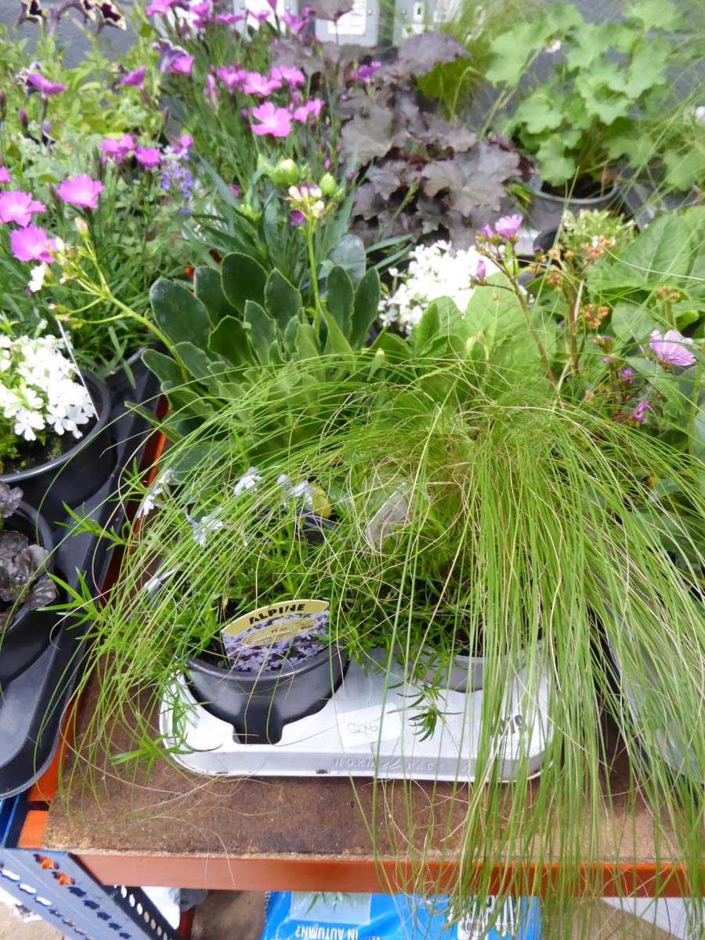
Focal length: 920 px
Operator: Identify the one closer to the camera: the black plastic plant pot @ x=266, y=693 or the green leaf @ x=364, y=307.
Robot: That's the black plastic plant pot.
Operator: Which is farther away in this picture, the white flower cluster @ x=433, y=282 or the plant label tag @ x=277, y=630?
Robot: The white flower cluster lies farther out.
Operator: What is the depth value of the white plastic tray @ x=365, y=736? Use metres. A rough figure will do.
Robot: The depth is 0.68 m.
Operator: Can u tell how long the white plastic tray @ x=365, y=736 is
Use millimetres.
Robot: I'd guess 281 mm.
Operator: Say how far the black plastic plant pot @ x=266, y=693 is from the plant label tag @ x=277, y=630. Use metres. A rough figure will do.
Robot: Best guess: 0.07 m.
